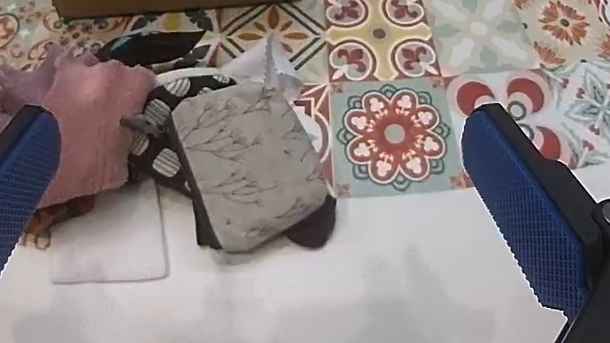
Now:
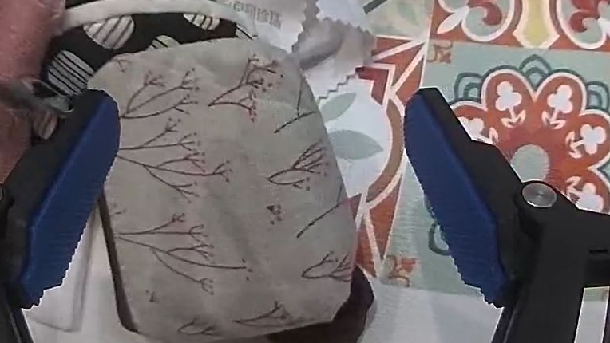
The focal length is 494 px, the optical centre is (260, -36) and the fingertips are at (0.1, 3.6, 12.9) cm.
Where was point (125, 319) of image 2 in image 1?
[208, 240]
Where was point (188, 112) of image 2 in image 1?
[231, 119]
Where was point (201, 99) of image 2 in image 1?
[238, 112]
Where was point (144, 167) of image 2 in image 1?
[211, 152]
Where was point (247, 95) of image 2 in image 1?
[264, 104]
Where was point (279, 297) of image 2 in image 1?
[298, 196]
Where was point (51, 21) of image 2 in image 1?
[151, 82]
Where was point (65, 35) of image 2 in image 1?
[155, 90]
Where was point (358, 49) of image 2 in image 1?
[294, 90]
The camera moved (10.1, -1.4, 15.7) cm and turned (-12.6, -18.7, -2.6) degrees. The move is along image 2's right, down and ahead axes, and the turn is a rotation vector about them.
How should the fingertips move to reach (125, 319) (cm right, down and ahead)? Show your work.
Same point in image 1: (208, 240)
Lens distortion: too large to triangulate
Depth ~ 13.1 cm
Right of the camera ~ -4.6 cm
Down from the camera ~ 12.1 cm
From the fingertips = (right, down, depth) - fingertips = (-4.6, 12.1, 13.1) - (0.1, 3.6, 12.9) = (-4.7, 8.5, 0.2) cm
Between the fingers? no
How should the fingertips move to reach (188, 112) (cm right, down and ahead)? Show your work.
Same point in image 1: (231, 119)
Lens distortion: small
Corrected for the turn = (231, 119) rotated by (12.6, 18.7, 2.6) degrees = (389, 10)
Parallax in x = 389 - 188 = 201 px
Pixels from centre = 389 - 260 = 129 px
Depth = (focal length * move right - pixels from centre * move ahead) / parallax = (494 * 10.1 - 129 * 15.7) / 201 = (4989.4 - 2025.3) / 201 = 2964.1 / 201 = 14.7 cm
Right of the camera ~ -2.2 cm
Down from the camera ~ 4.6 cm
From the fingertips = (right, down, depth) - fingertips = (-2.2, 4.6, 14.7) - (0.1, 3.6, 12.9) = (-2.3, 1.0, 1.8) cm
Between the fingers? maybe
